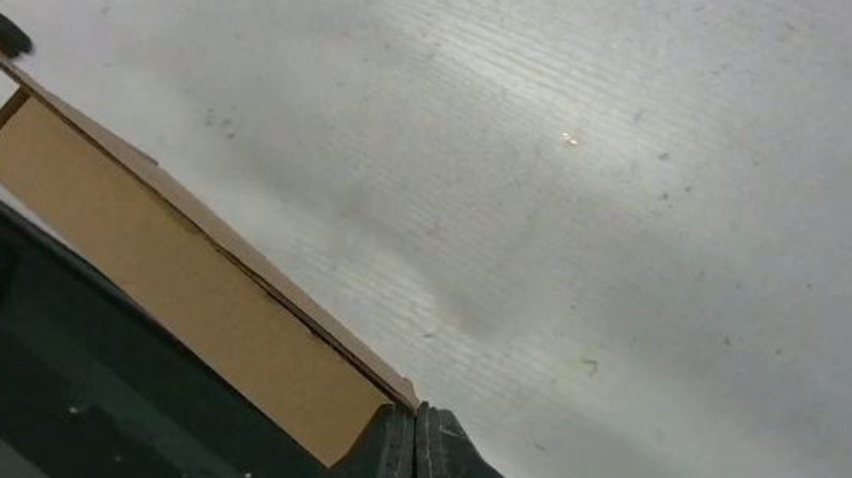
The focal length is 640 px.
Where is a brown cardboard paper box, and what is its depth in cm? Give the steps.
Pixel: (95, 190)
Edge pixels: (123, 289), (199, 202)
Apparent size = √((199 − 123)² + (289 − 202)²) = 116 px
True size ≈ 2.9 cm
Distance = focal length × true size ÷ apparent size = 640 × 2.9 ÷ 116 = 16.0 cm
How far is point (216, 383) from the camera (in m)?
0.372
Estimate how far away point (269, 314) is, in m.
0.157
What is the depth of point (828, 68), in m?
0.261
